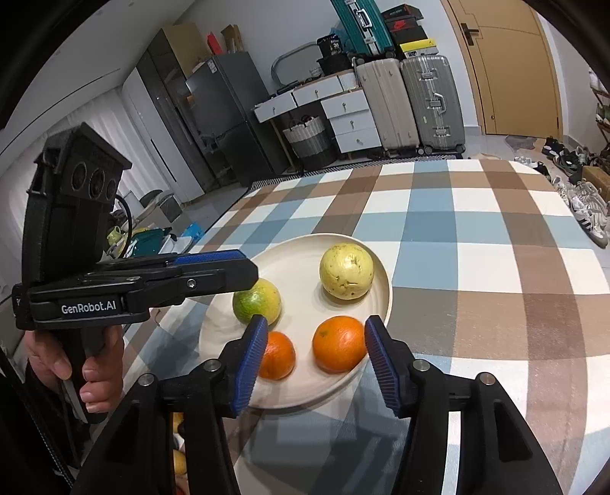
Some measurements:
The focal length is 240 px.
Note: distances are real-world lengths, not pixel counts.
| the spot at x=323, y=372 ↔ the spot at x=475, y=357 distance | 11.9 centimeters |
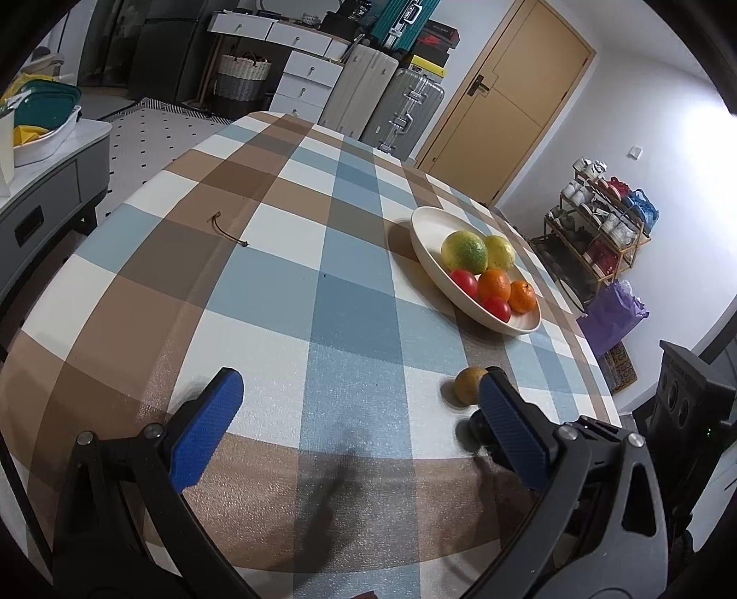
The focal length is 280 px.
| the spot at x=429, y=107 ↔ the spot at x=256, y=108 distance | 117.2 centimeters |
